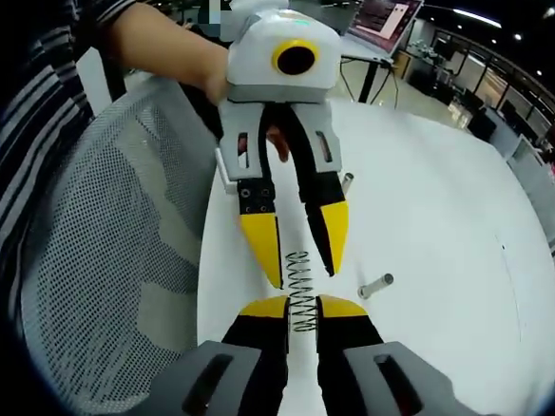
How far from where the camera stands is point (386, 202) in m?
0.278

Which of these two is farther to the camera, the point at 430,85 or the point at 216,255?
the point at 430,85

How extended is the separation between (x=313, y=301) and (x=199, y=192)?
0.230 metres

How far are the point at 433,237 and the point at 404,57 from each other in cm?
508.1

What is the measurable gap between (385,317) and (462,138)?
0.748 meters

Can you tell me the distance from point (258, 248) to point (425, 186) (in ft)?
1.156

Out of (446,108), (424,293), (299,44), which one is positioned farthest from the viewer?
(446,108)

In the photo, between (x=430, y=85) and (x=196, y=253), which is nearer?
(x=196, y=253)

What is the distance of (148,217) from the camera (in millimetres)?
197

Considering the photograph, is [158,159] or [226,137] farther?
[158,159]

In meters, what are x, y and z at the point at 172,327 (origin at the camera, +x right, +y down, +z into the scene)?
(-0.130, 0.141, 0.187)

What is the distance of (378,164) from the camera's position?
32.9 centimetres

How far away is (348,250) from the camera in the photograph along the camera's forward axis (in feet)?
0.761

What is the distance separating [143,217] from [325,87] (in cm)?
21.7

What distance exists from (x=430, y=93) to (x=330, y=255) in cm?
536.8

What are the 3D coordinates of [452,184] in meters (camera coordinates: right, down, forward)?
(0.385, -0.054, 0.317)

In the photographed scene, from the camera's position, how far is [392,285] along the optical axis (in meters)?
0.203

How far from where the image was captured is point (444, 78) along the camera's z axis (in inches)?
105.59

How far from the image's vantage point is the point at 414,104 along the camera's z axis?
2.566 meters

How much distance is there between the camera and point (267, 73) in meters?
0.101

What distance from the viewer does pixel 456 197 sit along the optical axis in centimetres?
29.6

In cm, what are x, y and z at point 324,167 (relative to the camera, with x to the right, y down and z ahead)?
(3.1, -2.7, 13.0)

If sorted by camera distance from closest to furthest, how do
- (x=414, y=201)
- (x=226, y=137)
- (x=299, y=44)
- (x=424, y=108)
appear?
(x=299, y=44)
(x=226, y=137)
(x=414, y=201)
(x=424, y=108)
